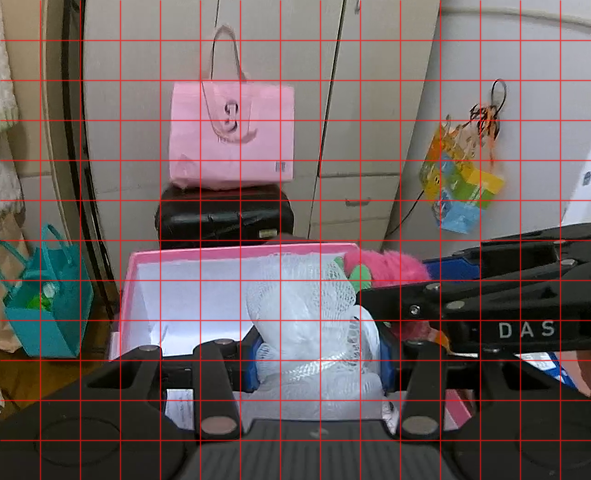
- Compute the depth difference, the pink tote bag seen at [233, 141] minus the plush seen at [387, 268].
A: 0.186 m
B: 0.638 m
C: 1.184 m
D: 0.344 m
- B
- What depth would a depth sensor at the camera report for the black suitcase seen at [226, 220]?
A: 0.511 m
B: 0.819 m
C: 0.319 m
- B
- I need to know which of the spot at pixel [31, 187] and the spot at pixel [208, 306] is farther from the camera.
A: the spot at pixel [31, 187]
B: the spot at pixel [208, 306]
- A
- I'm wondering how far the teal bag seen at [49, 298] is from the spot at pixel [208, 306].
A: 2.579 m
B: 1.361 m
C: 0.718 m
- C
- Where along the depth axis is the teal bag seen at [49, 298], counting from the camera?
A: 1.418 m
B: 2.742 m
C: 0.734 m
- C
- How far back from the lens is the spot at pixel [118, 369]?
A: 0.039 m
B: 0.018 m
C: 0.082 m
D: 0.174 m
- C
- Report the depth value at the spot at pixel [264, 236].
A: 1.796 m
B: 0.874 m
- B
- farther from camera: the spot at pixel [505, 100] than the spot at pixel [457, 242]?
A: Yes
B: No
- B
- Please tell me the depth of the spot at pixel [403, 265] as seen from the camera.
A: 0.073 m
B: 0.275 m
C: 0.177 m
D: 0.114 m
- C
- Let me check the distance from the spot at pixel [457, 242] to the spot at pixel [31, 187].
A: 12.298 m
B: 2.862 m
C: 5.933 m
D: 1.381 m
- D
